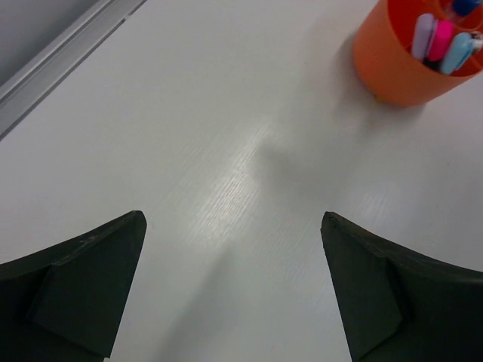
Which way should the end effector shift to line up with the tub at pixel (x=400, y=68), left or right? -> right
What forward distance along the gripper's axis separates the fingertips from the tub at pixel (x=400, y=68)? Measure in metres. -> 0.238
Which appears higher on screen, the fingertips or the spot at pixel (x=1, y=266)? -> the fingertips
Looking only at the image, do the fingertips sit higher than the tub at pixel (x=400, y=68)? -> no
